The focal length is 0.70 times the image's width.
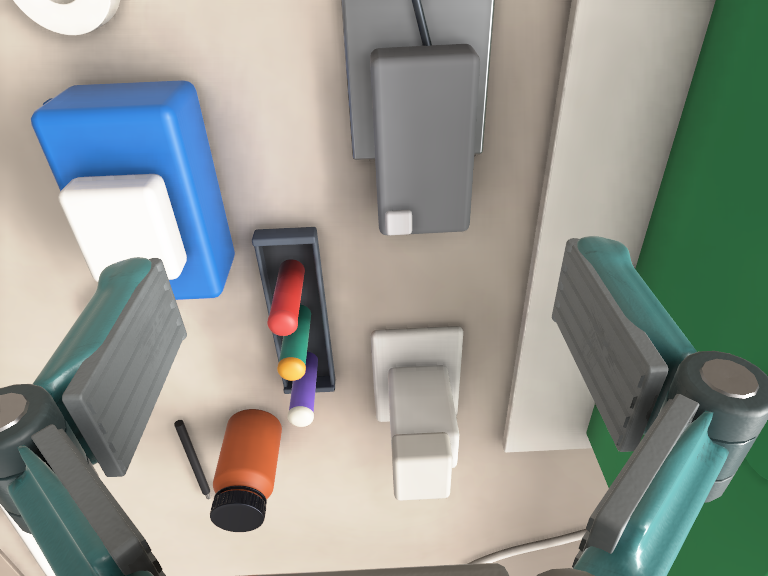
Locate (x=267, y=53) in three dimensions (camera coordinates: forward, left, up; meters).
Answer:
(0.371, 0.080, 0.161)

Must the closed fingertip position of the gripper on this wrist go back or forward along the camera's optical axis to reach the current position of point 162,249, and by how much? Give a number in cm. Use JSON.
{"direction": "forward", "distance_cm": 21.8}

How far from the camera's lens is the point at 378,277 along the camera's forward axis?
48.8 cm

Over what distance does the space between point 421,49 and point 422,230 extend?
126 millimetres

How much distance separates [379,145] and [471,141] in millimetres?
63

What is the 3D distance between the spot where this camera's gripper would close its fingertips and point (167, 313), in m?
0.049

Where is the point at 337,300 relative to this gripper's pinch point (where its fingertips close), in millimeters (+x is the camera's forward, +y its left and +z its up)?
(366, 39, -12)

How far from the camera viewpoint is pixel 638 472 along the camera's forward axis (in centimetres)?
7.8

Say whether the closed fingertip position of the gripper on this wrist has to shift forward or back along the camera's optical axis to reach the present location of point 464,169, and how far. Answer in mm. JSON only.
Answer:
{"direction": "forward", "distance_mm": 245}

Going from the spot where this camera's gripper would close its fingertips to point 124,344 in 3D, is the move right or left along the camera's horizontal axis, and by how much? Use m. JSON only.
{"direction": "left", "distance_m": 0.048}

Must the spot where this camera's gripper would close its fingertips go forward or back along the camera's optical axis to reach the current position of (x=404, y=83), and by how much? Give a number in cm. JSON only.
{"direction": "forward", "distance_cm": 20.8}

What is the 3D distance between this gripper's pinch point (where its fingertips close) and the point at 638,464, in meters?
0.075

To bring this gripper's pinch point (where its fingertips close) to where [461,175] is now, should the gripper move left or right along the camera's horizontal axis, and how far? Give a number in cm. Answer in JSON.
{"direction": "right", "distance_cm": 5.9}

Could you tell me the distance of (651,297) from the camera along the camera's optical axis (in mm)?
110

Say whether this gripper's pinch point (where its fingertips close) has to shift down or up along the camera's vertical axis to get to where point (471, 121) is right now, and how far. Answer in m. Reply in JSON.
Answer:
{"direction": "up", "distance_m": 0.111}

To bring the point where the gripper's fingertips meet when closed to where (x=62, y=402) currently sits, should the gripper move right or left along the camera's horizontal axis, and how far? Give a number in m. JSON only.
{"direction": "left", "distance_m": 0.055}

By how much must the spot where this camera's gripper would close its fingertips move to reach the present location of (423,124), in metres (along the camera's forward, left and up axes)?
(0.224, -0.031, 0.109)

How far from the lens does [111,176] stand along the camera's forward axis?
13.59 inches

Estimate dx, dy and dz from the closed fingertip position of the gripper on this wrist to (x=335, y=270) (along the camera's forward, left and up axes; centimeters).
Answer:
(34.5, 3.9, 1.5)
